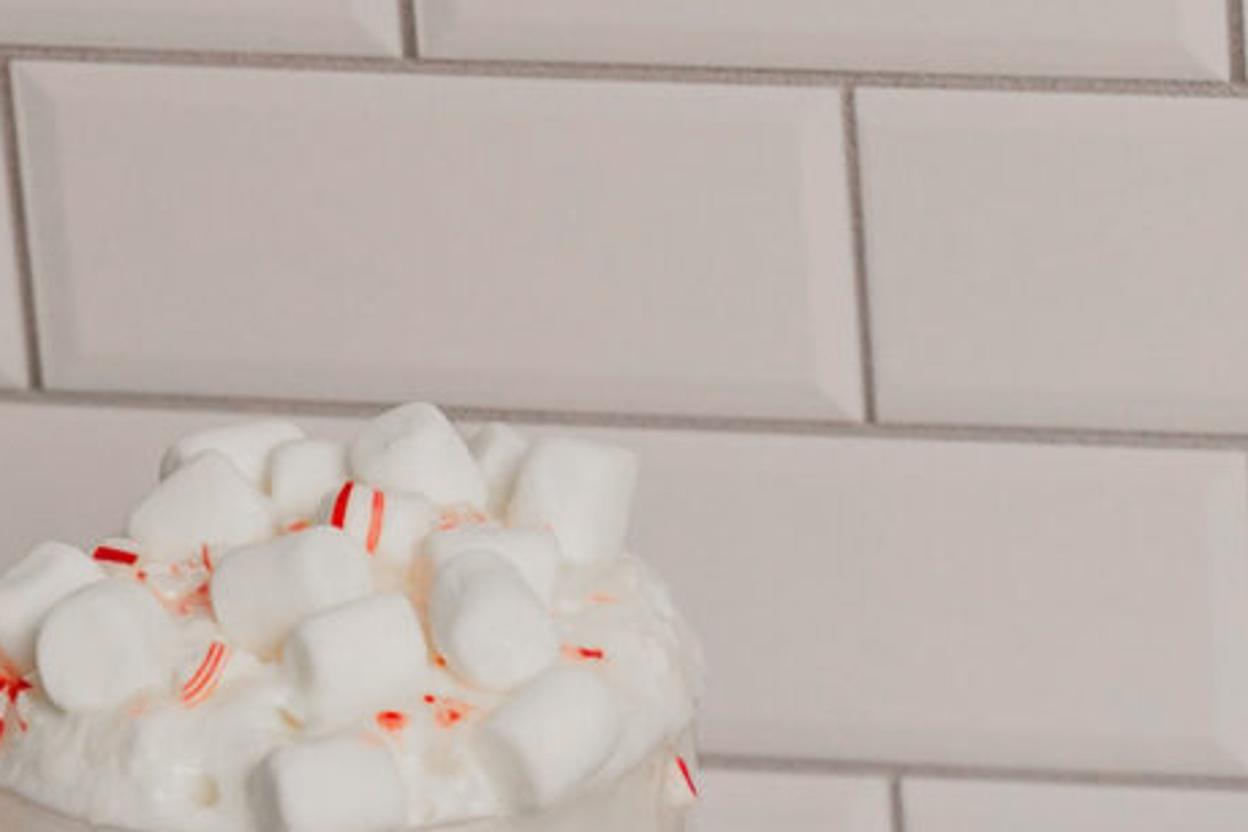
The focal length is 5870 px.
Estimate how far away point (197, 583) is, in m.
0.77
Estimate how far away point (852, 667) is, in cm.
99.3
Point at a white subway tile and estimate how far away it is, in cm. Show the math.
Location: (447, 240)
Edges: (36, 216), (846, 265)
Size in the image = √((846 - 36)² + (265 - 216)²) = 811 px
Actual size ≈ 13.3 cm
Depth = focal length × actual size / size in the image = 5870 × 13.3 / 811 = 96.3 cm
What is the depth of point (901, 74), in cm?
93.1
